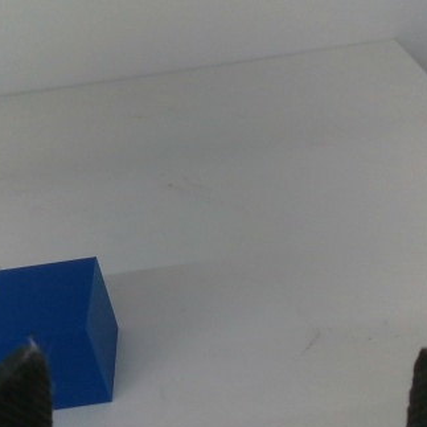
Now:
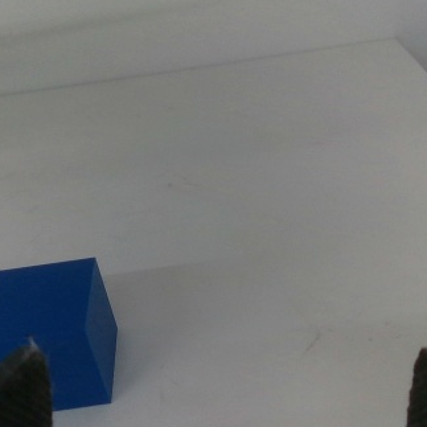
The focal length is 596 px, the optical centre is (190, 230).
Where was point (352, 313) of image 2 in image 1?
[352, 313]
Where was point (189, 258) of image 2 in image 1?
[190, 258]
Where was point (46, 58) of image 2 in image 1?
[47, 59]
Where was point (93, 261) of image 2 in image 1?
[94, 260]
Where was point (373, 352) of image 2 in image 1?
[373, 351]
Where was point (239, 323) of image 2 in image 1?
[240, 322]
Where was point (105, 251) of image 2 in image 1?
[106, 251]
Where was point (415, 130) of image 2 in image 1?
[415, 130]
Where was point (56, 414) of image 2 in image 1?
[56, 413]
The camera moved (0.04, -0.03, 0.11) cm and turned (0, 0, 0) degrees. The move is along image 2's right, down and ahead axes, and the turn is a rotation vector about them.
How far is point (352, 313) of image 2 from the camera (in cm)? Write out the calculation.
In image 1: (352, 313)
Lens distortion: small
Without the rotation = (352, 313) rotated by (0, 0, 0) degrees = (352, 313)
Disparity in x = 352 - 352 = 0 px, too small to triangulate
Depth by eye ≈ 30.1 cm
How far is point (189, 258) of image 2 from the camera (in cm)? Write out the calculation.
In image 1: (190, 258)
Lens distortion: small
Without the rotation = (190, 258) rotated by (0, 0, 0) degrees = (190, 258)
Disparity in x = 190 - 189 = 1 px, too small to triangulate
Depth by eye ≈ 35.8 cm
